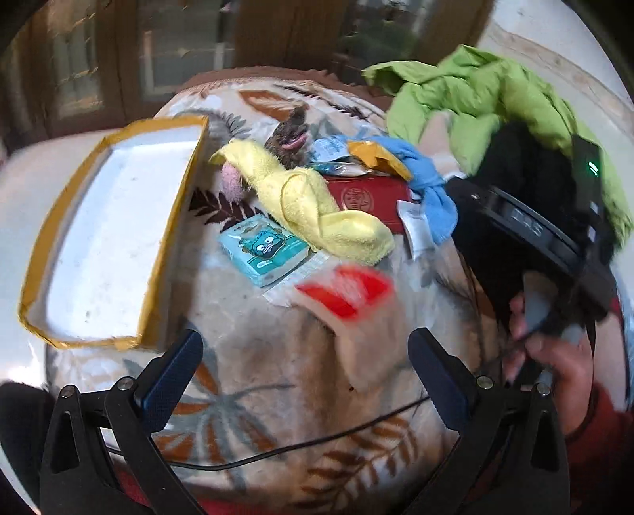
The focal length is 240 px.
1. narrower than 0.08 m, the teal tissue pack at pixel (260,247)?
yes
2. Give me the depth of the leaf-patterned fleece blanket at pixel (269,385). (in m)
0.183
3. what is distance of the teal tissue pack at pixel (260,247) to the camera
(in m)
0.210
